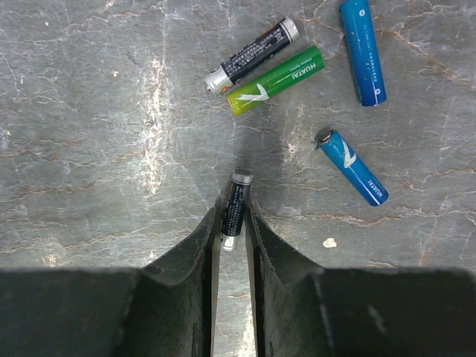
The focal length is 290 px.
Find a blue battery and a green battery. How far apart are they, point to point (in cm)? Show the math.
Blue battery: pixel (355, 14), depth ≈ 11.1 cm
Green battery: pixel (308, 62), depth ≈ 11.7 cm
Difference in the image plane ≈ 2.4 cm
Depth difference = 11.7 − 11.1 = 0.6 cm
Distance = √(difference in the image plane² + depth difference²) = √(2.4² + 0.6²) = 2.5 cm
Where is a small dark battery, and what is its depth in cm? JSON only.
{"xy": [242, 178], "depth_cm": 13.7}
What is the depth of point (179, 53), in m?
0.127
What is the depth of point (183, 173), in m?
0.146
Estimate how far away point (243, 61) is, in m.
0.118
